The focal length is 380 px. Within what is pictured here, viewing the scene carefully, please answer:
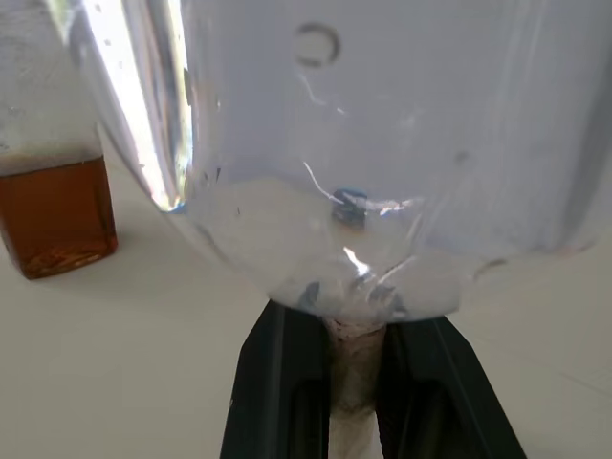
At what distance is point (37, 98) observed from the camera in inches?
7.55

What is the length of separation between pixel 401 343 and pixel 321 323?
0.046 feet

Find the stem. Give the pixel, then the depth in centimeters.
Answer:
(354, 376), 7.0 centimeters

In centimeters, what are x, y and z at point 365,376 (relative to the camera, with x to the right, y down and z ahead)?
(1.2, 2.8, 7.0)

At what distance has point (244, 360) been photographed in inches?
2.45

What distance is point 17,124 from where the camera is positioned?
190 millimetres

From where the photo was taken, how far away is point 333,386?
71 millimetres

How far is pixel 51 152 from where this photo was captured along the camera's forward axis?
20.4cm

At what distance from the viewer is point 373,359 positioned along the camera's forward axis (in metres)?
0.069

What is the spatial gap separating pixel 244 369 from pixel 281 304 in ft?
0.046

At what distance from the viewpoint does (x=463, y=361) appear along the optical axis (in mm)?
64

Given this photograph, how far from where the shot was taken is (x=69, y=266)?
0.237m

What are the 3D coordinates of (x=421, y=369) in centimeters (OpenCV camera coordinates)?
(1.9, 2.3, 6.1)

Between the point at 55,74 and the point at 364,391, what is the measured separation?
21.7cm

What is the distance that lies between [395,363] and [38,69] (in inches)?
8.69
